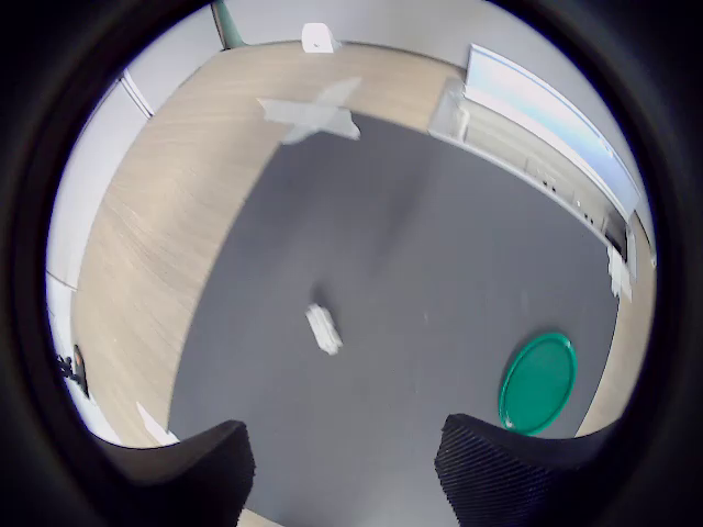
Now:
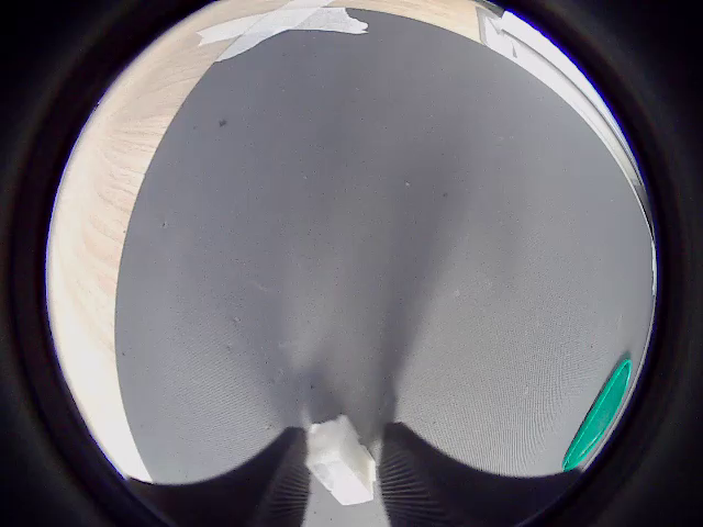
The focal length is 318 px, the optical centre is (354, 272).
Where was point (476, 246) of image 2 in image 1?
[391, 243]
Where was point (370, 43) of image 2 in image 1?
[360, 147]
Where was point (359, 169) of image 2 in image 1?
[346, 212]
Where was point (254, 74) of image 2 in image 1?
[304, 161]
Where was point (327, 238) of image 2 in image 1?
[332, 237]
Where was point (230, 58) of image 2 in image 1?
[288, 144]
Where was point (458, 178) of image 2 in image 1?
[387, 216]
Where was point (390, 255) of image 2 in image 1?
[355, 244]
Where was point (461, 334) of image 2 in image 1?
[383, 278]
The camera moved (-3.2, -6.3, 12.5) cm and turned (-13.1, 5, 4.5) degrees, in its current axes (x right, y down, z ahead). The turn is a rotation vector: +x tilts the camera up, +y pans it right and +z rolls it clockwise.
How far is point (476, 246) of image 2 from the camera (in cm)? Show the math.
In image 1: (391, 243)
Lens distortion: too large to triangulate
Depth: about 8.4 cm
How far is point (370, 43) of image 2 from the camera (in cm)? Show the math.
In image 1: (360, 147)
Lens distortion: too large to triangulate
Depth: about 8.5 cm
